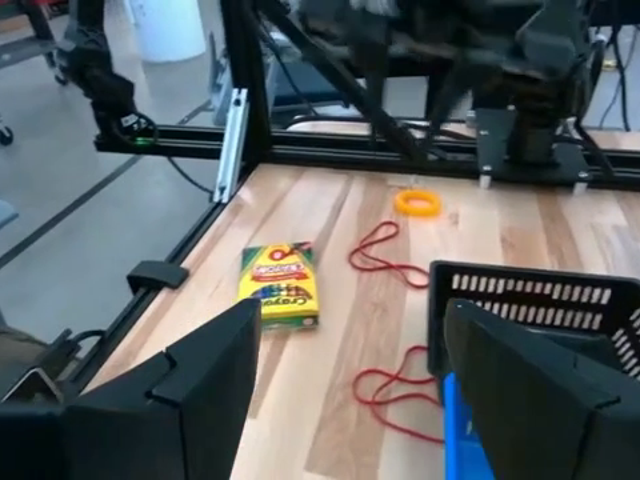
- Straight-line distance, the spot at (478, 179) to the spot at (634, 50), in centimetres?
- 404.3 cm
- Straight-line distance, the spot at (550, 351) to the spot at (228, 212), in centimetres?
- 48.0 cm
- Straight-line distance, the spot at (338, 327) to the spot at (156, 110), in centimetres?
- 308.3 cm
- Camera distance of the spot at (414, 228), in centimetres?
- 48.0 cm
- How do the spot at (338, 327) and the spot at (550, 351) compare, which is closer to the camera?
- the spot at (550, 351)
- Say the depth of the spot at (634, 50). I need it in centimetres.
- 351.4 cm
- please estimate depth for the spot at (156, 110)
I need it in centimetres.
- 304.2 cm
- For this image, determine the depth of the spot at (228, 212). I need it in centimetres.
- 52.8 cm
